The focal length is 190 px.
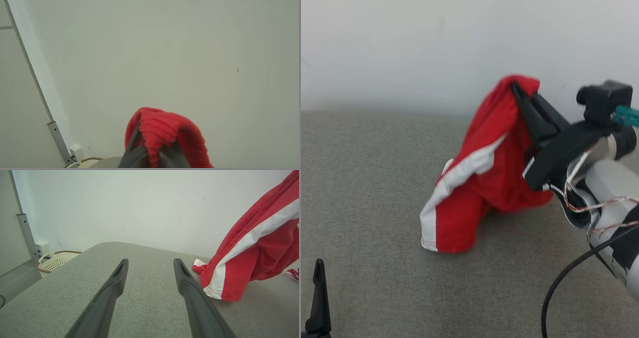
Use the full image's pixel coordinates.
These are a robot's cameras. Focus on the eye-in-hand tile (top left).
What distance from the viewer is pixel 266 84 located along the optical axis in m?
0.367

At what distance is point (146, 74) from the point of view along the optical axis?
53.6 centimetres

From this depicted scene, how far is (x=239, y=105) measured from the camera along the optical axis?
1.328 feet

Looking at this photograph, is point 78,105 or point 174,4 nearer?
point 174,4

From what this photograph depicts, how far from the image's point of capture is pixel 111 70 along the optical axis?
2.006ft

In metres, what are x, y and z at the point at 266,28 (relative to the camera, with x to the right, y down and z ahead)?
(0.219, -0.104, 0.350)

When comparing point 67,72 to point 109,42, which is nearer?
point 109,42

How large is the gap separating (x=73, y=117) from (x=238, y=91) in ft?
2.213

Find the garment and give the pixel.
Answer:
(161,127)

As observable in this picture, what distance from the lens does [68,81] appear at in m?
0.763

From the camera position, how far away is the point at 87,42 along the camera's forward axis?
0.647 meters

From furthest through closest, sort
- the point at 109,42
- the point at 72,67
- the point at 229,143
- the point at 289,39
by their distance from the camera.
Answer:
the point at 72,67
the point at 109,42
the point at 229,143
the point at 289,39

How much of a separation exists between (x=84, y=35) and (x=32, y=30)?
328 millimetres

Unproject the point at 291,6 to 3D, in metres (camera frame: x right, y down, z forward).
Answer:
(0.247, -0.135, 0.321)

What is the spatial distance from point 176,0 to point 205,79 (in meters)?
0.190

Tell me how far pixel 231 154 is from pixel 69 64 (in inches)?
24.69

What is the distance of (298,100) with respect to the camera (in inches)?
13.34

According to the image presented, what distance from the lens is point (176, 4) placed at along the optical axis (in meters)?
0.442
